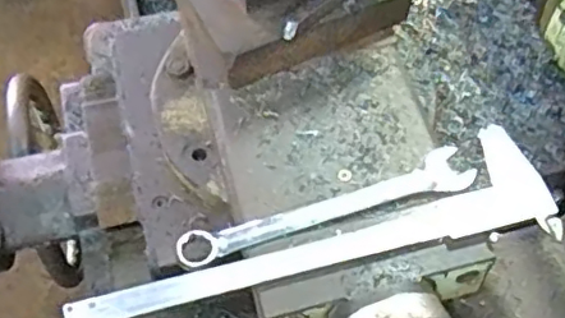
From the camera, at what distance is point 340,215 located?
0.43m

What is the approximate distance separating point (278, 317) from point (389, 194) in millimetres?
101

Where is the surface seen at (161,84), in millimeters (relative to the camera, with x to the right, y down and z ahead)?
(-90, -56, 549)

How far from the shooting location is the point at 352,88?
48.1 cm

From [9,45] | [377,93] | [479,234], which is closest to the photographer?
[479,234]

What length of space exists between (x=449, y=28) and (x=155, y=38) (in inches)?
9.56

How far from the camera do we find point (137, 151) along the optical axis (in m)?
0.54

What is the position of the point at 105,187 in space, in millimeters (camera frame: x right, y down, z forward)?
(-134, 22, 558)

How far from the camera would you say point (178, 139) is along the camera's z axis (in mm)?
525

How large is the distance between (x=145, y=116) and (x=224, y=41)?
0.382 ft

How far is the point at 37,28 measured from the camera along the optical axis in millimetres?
1956

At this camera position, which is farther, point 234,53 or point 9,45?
point 9,45

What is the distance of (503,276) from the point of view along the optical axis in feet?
1.62

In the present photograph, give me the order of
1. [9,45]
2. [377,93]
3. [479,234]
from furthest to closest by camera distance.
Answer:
[9,45] > [377,93] > [479,234]

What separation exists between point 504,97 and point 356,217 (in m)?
0.21

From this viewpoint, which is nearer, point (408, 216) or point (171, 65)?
point (408, 216)

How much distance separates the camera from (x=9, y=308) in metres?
1.46

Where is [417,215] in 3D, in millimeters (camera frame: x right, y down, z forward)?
(80, 34, 424)

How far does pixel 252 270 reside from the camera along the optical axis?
1.325 ft

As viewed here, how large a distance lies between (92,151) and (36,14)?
59.25 inches

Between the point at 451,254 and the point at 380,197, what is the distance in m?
0.06

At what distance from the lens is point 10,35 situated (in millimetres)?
1942

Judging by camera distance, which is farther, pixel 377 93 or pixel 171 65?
pixel 171 65
